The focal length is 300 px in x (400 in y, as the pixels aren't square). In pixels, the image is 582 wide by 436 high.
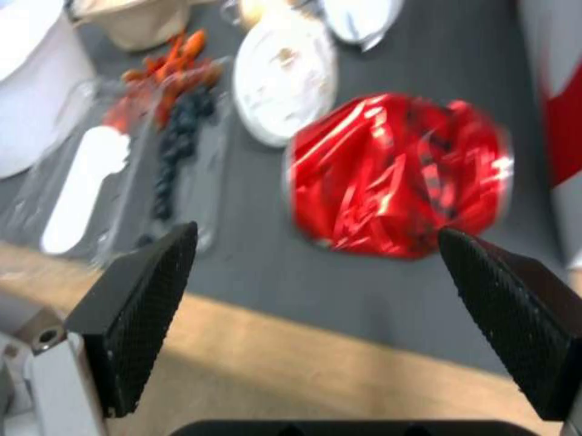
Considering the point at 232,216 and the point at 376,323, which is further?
the point at 232,216

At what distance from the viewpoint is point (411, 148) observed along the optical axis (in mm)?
192

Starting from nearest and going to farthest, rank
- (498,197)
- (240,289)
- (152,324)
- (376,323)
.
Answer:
(152,324)
(498,197)
(376,323)
(240,289)

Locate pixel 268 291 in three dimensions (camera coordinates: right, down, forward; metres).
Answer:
(-0.017, 0.041, 0.225)

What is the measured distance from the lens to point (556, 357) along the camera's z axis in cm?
7.1

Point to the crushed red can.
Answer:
(397, 176)

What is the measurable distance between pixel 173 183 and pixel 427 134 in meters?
0.244

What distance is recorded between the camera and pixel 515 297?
83 mm

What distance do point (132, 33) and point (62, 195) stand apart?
0.828 feet

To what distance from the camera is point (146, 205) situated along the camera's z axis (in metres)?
0.293

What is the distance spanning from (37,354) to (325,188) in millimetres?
171

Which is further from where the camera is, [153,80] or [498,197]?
[153,80]

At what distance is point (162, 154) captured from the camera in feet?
1.056

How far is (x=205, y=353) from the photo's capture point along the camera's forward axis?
21.5 centimetres

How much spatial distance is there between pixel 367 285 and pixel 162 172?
0.224 m

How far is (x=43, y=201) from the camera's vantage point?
1.187ft

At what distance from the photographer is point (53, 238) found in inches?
10.86

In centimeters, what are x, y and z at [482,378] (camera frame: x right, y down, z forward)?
(10.7, 6.7, 16.3)
